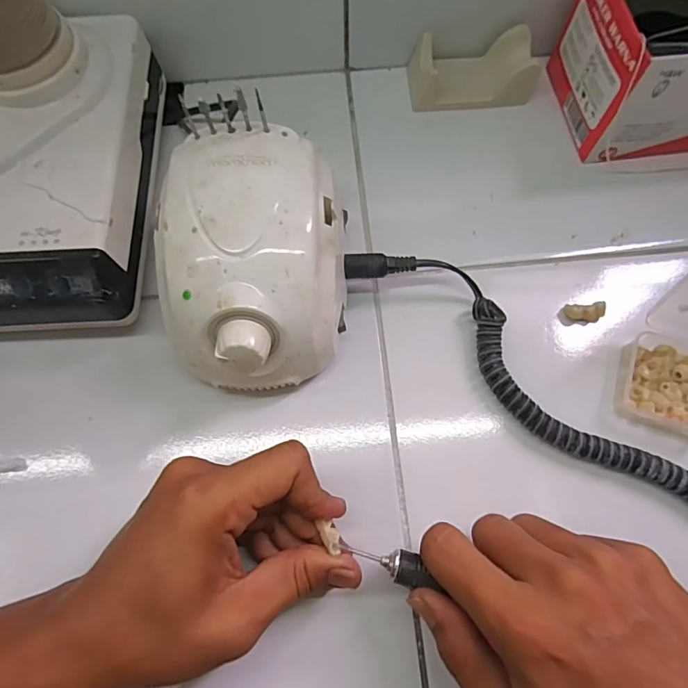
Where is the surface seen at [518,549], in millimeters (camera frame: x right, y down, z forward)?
(81, 95, 213)

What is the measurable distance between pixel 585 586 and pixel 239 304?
19.9cm

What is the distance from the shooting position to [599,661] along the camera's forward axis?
0.572ft

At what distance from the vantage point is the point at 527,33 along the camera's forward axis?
349mm

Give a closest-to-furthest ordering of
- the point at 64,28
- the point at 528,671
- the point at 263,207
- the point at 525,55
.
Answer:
the point at 528,671 → the point at 263,207 → the point at 64,28 → the point at 525,55

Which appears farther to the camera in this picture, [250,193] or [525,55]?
[525,55]

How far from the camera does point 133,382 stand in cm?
30.1

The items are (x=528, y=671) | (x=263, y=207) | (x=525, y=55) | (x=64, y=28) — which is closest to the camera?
(x=528, y=671)

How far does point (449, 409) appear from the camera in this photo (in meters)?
0.289

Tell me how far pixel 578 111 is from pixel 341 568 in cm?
34.7

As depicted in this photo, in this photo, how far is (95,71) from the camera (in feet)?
0.938

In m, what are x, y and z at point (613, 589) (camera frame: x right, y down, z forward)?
(0.111, 0.101, 0.190)

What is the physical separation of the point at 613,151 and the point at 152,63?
33.9 cm

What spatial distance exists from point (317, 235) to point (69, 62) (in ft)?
0.595

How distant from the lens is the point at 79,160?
27.3 centimetres

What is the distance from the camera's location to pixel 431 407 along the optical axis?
290 mm

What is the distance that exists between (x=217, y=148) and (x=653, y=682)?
0.312 meters

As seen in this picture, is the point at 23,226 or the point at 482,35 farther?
the point at 482,35

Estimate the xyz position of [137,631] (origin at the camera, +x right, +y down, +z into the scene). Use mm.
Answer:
(-85, 118, 190)

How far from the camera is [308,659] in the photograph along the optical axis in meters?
0.246

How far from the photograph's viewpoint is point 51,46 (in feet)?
0.852

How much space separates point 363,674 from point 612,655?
0.127 m

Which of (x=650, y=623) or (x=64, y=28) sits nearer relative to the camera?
(x=650, y=623)
